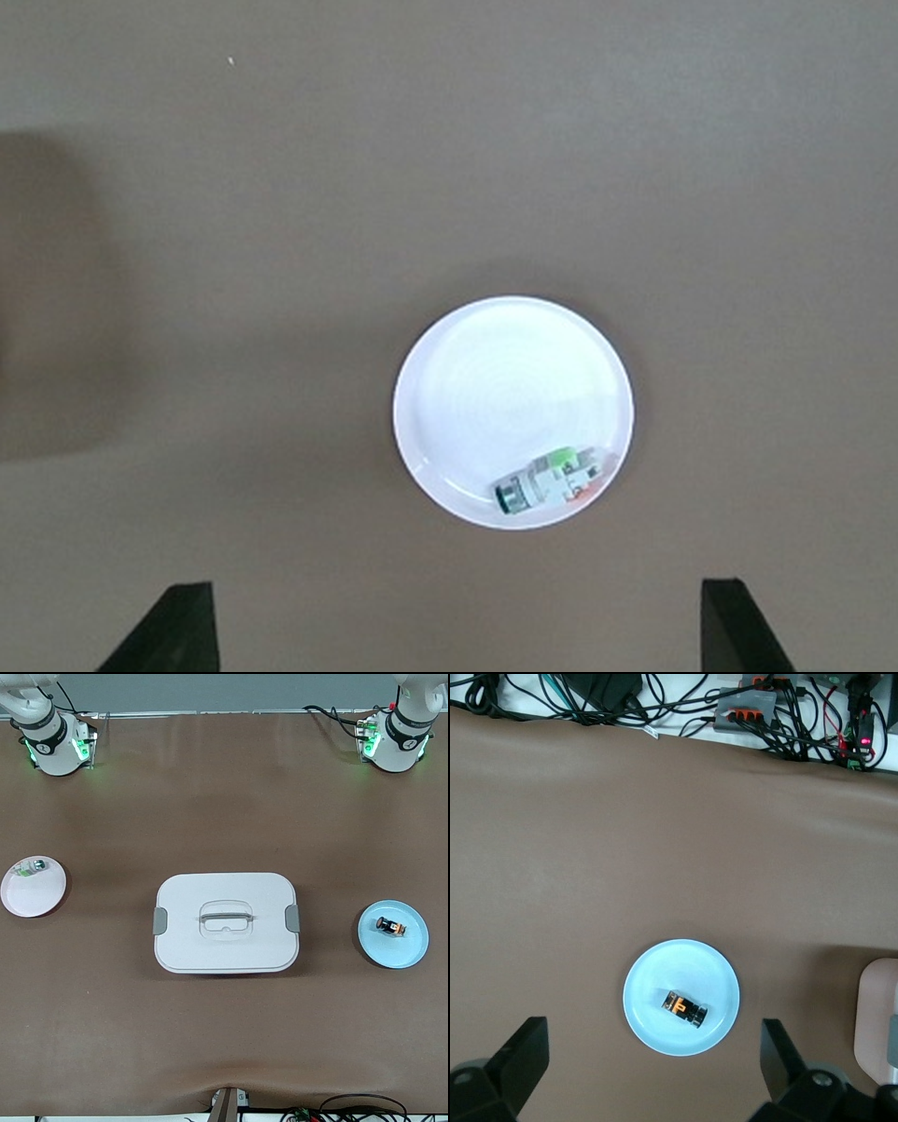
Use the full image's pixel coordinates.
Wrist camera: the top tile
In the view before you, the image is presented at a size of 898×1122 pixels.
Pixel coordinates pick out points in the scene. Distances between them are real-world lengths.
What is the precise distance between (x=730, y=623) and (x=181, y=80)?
23.90 inches

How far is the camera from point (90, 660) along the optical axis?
726 millimetres

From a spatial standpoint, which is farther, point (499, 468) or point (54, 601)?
point (54, 601)

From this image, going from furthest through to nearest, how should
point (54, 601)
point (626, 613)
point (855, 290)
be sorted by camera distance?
point (54, 601)
point (626, 613)
point (855, 290)

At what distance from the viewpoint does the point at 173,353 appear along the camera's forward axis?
67.0cm

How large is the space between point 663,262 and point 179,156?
379 millimetres

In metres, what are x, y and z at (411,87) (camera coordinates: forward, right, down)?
(0.613, -0.027, -0.186)

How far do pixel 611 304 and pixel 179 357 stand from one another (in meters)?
0.343

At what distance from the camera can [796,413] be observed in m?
0.629

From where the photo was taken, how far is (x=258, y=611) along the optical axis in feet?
2.309

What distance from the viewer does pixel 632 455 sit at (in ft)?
2.125

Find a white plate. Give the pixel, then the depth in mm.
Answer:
[488,389], 644 mm

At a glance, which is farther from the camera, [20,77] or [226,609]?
[226,609]

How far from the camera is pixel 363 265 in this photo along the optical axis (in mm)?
642

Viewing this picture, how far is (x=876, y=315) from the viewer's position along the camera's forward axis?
0.609 m

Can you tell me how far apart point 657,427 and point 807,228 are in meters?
0.192

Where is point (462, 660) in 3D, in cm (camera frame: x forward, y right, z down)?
(69.4, 1.3, 26.8)

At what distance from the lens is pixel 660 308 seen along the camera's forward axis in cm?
62.5
